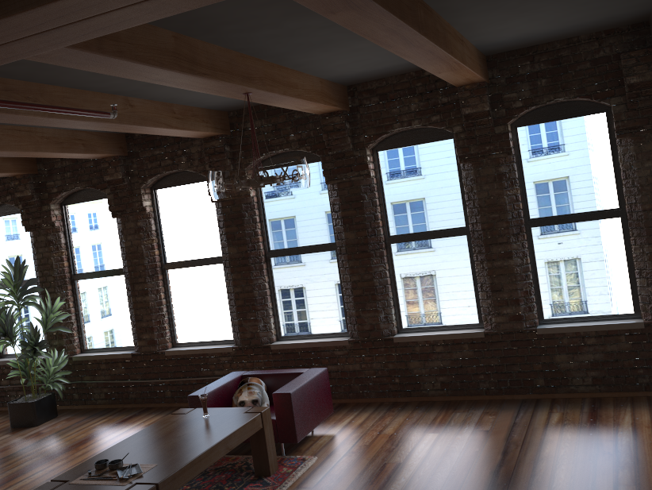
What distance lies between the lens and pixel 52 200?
9058mm

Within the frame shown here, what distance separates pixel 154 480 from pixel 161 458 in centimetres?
42

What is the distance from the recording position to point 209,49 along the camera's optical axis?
15.9 ft

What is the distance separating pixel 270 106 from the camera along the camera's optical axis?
775cm

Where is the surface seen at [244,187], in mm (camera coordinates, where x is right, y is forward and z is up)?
(-604, 5193, 431)

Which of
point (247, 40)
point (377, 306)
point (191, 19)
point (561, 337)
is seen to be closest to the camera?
point (191, 19)

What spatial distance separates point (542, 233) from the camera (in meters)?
7.01

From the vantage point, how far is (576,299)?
22.8 feet

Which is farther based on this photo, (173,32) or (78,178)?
(78,178)

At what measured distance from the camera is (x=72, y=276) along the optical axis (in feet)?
30.5

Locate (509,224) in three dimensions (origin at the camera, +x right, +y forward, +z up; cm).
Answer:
(181, 696, 21)

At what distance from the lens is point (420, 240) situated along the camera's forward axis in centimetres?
747

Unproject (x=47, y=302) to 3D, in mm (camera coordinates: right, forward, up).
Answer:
(-3689, 9289, -756)

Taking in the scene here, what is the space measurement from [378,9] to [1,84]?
2.93 meters

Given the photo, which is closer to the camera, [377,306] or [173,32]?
[173,32]

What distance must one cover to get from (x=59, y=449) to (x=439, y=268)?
4.47 metres

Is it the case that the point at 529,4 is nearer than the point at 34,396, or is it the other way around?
the point at 529,4

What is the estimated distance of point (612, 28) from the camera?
6.39 m

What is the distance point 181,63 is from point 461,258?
3.91 metres

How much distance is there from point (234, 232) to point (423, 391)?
2.76m

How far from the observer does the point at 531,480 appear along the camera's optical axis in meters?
5.15

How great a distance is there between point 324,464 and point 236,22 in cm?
366

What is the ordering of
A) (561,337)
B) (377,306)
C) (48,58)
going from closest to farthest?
(48,58) < (561,337) < (377,306)
